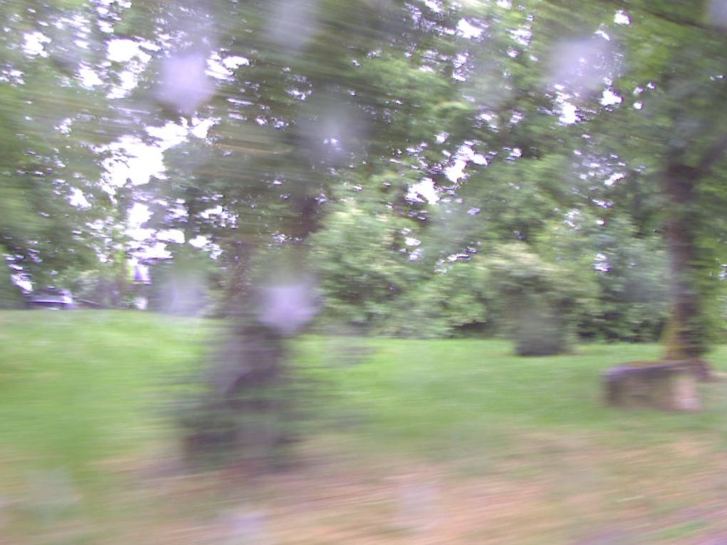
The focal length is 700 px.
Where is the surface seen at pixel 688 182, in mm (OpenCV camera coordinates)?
(4634, -1232, 10688)

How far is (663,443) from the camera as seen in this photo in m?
6.49

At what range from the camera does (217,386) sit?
200 inches

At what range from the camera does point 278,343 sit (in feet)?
15.8

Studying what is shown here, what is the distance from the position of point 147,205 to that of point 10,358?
62.5 ft

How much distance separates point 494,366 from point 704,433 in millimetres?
3708

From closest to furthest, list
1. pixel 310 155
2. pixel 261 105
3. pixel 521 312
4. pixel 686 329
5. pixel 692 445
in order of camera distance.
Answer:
pixel 261 105 < pixel 310 155 < pixel 692 445 < pixel 686 329 < pixel 521 312

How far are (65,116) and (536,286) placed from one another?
35.6ft

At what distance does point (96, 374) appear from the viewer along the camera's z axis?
30.1ft

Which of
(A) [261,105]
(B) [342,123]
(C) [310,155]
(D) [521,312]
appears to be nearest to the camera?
(A) [261,105]

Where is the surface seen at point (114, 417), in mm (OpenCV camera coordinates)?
(-2453, 1368, 6626)

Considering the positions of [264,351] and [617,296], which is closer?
[264,351]

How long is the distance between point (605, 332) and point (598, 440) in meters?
11.0

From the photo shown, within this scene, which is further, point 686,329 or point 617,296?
point 617,296

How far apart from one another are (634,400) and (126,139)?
6326mm

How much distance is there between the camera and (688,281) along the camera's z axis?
9.75m

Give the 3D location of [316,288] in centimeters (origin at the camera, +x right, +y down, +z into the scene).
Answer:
(-124, 41, 1797)

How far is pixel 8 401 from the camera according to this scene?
736cm

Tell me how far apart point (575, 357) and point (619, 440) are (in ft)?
15.1

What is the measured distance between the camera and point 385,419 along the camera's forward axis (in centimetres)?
657

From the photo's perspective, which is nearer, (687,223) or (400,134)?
(400,134)

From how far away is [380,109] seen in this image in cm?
404

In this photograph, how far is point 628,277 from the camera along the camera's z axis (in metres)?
17.8
